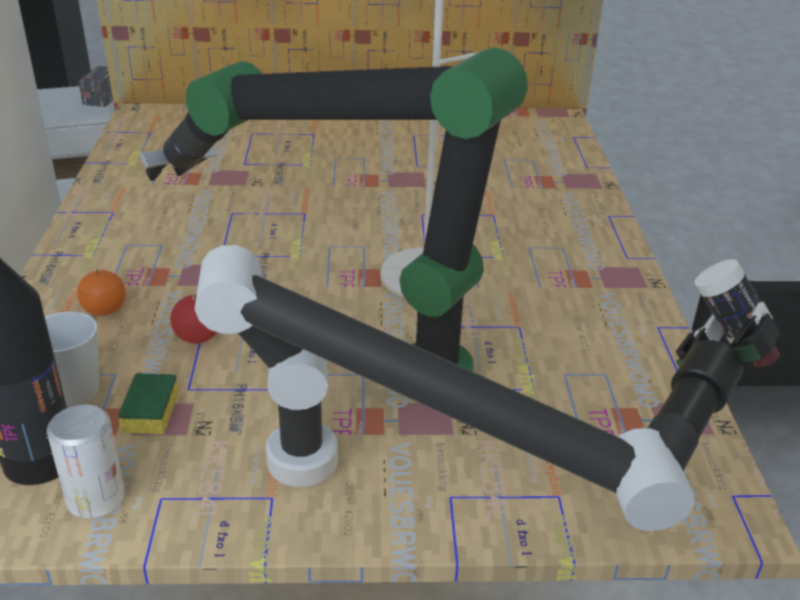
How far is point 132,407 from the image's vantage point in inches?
45.30

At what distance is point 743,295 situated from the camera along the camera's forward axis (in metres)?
1.021

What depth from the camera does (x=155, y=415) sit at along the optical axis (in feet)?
3.738

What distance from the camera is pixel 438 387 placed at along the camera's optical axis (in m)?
0.892

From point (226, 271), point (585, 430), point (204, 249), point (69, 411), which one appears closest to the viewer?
point (585, 430)

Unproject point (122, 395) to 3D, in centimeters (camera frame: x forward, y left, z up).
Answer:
(121.6, 37.3, -12.8)

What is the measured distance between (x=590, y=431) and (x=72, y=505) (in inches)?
23.08

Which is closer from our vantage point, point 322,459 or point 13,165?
point 322,459

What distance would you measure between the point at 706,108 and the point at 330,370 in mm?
2964

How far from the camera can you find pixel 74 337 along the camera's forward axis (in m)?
1.214

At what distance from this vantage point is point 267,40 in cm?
195.3

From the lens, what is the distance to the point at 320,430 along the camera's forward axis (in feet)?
3.539

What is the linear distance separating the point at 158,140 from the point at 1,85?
0.324 metres

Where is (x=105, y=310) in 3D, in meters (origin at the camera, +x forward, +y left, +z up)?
(1.337, 0.435, -0.015)

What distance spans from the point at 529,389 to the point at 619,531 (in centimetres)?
26.0

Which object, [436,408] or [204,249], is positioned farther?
[204,249]

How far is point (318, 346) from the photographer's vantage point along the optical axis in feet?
3.022
